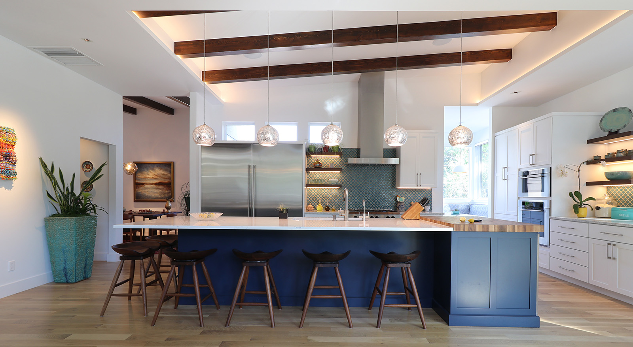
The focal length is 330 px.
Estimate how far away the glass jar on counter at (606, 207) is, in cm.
456.8
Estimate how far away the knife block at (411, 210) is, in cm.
398.8
